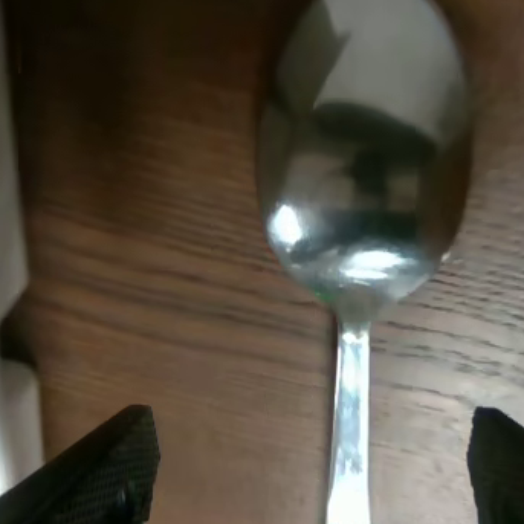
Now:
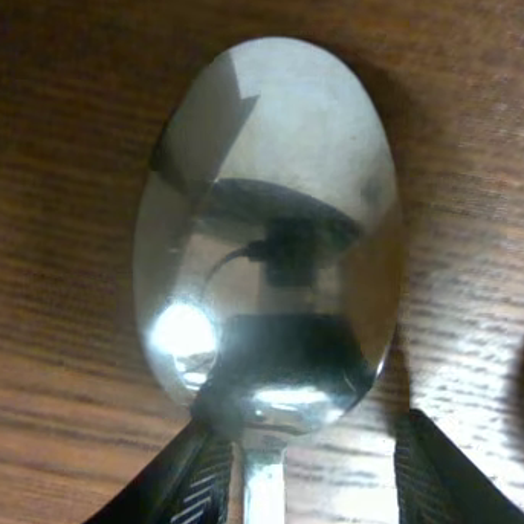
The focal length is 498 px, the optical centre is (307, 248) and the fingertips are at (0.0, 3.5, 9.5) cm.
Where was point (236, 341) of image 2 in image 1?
[334, 234]
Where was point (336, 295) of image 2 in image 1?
[414, 196]
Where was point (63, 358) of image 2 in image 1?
[176, 242]
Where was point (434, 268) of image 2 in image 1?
[490, 168]
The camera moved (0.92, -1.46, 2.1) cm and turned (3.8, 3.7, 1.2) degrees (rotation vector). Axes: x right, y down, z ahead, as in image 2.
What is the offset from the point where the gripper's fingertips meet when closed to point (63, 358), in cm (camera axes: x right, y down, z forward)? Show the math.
In image 1: (176, 242)
Lens distortion: small
Corrected for the turn = (176, 242) rotated by (-3.8, -3.7, -1.2) degrees = (141, 278)
Parallax in y = 278 − 358 = -80 px
Pixels from centre = 278 − 248 = 30 px
Depth = (focal length × move down − pixels from centre × move ahead) / parallax = (498 × (-1.46) − 30 × 2.1) / (-80) = (-727.08 − 63) / (-80) = -790.08 / (-80) = 9.9 cm
Right of the camera = (x − centre x) × depth / focal length = (63 − 307) × 9.9 / 498 = -4.9 cm
Down from the camera = (y − centre y) × depth / focal length = (358 − 248) × 9.9 / 498 = 2.2 cm
From the fingertips = (right, down, depth) − fingertips = (-4.9, 2.2, 9.9) − (0.0, 3.5, 9.5) = (-4.9, -1.3, 0.4) cm
Between the fingers? maybe
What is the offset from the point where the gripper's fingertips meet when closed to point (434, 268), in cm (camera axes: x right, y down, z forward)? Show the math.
In image 1: (490, 168)
Lens distortion: small
Corrected for the turn = (490, 168) rotated by (-3.8, -3.7, -1.2) degrees = (452, 200)
Parallax in y = 200 − 268 = -68 px
Pixels from centre = 200 − 248 = -48 px
Depth = (focal length × move down − pixels from centre × move ahead) / parallax = (498 × (-1.46) − (-48) × 2.1) / (-68) = (-727.08 − (-100.8)) / (-68) = -626.28 / (-68) = 9.2 cm
Right of the camera = (x − centre x) × depth / focal length = (434 − 307) × 9.2 / 498 = 2.3 cm
Down from the camera = (y − centre y) × depth / focal length = (268 − 248) × 9.2 / 498 = 0.4 cm
From the fingertips = (right, down, depth) − fingertips = (2.3, 0.4, 9.2) − (0.0, 3.5, 9.5) = (2.3, -3.1, -0.3) cm
Between the fingers? no
